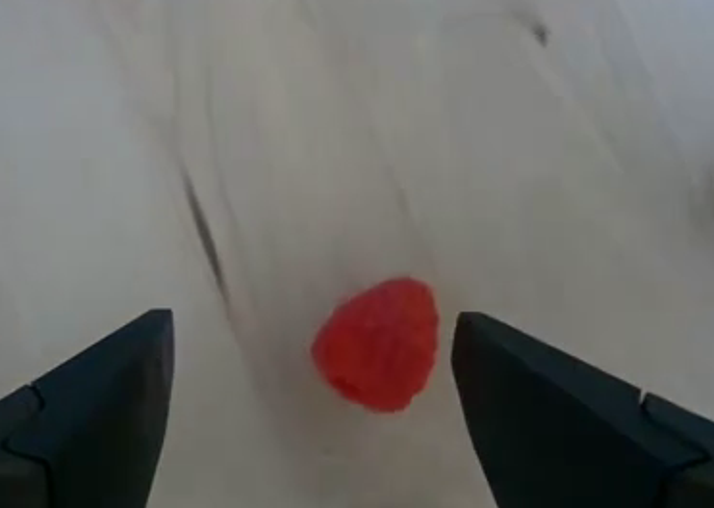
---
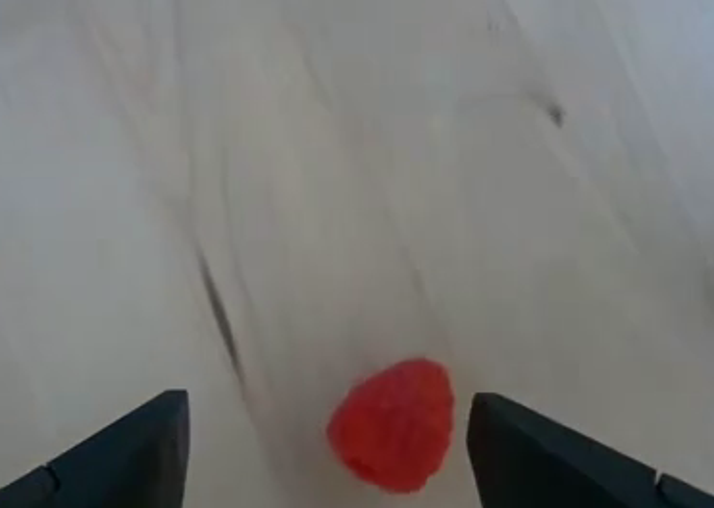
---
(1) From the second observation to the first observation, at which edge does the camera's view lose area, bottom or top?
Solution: top
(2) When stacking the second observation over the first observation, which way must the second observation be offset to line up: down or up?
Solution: up
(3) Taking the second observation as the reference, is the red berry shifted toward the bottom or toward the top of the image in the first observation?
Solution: toward the top
